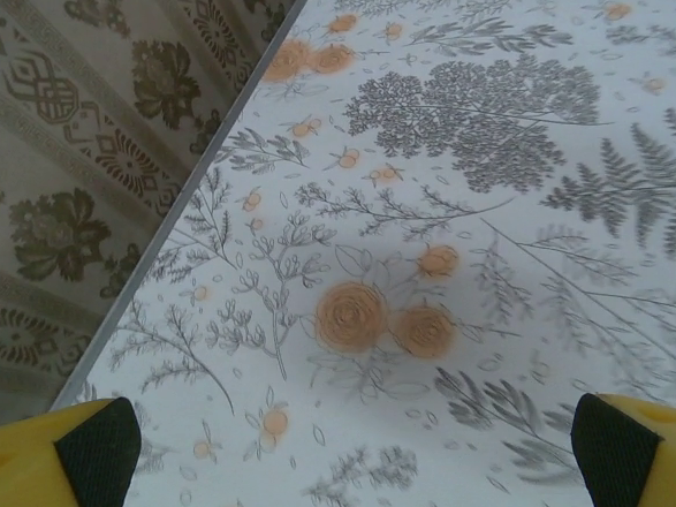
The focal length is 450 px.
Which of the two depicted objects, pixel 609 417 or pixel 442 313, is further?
pixel 442 313

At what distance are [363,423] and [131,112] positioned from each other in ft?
0.906

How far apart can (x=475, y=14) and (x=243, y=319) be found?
26.4cm

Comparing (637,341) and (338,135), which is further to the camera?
(338,135)

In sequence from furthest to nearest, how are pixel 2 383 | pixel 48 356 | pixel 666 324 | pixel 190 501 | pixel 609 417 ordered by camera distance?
1. pixel 48 356
2. pixel 2 383
3. pixel 190 501
4. pixel 666 324
5. pixel 609 417

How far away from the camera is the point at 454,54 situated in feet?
0.999

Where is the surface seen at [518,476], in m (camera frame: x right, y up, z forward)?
(0.077, -0.095, 0.188)

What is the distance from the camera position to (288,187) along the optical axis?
294mm

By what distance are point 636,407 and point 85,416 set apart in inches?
3.95

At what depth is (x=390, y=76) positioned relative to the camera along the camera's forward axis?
1.025 ft

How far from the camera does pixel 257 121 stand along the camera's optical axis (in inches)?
13.00

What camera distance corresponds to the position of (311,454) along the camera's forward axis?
216 millimetres

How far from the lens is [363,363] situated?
22.9 cm

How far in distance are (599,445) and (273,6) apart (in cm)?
46.8

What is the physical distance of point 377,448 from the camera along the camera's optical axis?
0.209 metres

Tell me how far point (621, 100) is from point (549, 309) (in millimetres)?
135

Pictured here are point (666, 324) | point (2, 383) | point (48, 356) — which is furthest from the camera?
point (48, 356)

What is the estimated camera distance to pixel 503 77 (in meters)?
0.284

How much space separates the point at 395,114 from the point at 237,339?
0.571 ft

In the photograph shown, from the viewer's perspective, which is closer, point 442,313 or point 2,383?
point 442,313

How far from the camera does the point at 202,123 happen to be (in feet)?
1.299

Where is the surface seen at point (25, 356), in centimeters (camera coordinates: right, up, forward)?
(-21.3, -7.0, 30.7)

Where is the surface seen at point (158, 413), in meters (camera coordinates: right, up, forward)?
(-0.100, -0.089, 0.250)
